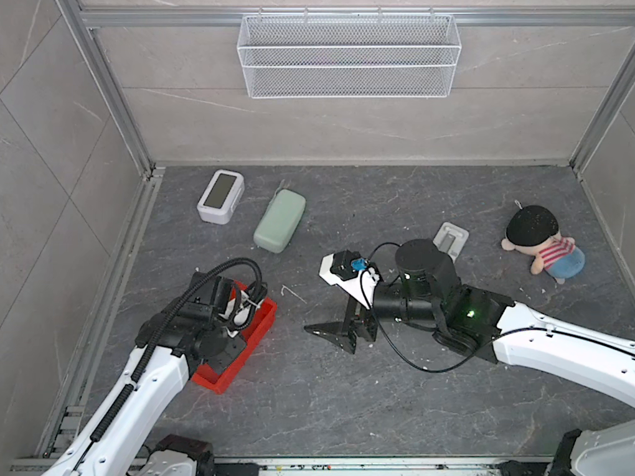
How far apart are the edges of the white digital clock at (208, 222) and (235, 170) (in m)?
0.147
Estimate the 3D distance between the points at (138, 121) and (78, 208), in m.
0.302
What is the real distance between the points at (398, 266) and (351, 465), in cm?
42.7
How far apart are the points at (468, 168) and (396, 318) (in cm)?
70.0
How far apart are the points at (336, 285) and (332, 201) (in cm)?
55.3
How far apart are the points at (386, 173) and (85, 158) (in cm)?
72.0
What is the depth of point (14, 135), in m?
0.780
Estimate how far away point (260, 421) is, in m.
0.820
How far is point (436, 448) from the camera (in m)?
0.792
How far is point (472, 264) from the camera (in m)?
1.035
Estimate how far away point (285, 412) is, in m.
0.829
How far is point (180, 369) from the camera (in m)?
0.543
